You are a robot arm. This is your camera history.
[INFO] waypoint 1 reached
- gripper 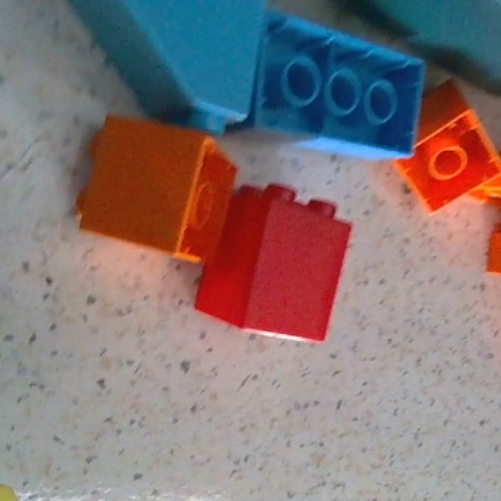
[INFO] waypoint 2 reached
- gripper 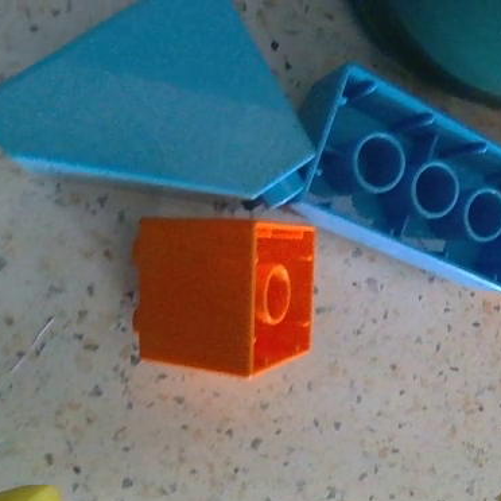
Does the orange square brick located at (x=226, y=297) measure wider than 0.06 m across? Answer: No
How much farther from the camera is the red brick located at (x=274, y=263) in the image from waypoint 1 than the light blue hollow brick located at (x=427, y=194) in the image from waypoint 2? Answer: 0.023 m
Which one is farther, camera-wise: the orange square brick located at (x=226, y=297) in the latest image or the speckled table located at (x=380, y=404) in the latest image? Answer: The speckled table
